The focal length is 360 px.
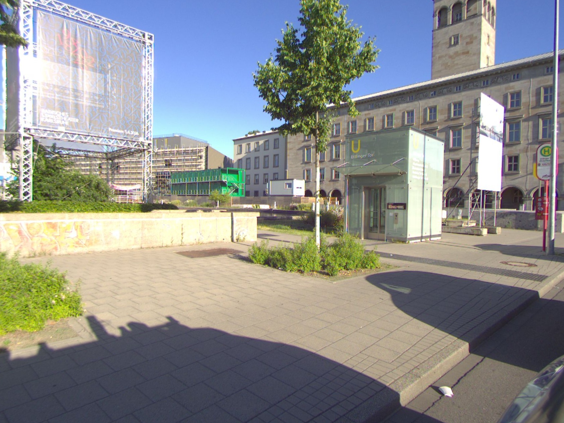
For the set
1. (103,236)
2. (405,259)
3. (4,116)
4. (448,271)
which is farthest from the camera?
(4,116)

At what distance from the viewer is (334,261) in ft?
24.0

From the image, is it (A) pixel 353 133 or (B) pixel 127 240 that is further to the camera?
(A) pixel 353 133

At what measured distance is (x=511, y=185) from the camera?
50.8m

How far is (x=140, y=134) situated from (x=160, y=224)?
7830 mm

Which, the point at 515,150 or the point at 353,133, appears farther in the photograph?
the point at 515,150

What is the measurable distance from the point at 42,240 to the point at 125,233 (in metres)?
1.89

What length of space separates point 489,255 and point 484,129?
10.4 meters

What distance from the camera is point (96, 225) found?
27.4 ft

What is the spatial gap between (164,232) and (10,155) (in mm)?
12146

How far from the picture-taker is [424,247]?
1212 centimetres

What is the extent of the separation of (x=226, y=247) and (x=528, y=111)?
2113 inches

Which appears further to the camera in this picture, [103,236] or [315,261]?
[103,236]

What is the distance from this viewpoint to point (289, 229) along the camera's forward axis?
1719 cm

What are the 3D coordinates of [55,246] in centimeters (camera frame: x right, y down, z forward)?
(-516, 77, 773)

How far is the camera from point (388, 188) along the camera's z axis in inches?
561

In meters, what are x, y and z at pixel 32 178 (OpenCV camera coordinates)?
(-9.52, -1.22, 12.81)

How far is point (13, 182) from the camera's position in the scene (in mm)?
14358

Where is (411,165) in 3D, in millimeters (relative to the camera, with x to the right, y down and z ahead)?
(4769, -1654, 13630)

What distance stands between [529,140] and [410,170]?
4556 centimetres

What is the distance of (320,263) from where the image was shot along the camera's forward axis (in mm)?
7633

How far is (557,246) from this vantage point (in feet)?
44.7

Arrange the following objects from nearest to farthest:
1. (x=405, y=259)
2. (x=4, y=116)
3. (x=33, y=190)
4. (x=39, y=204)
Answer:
(x=405, y=259) → (x=39, y=204) → (x=33, y=190) → (x=4, y=116)
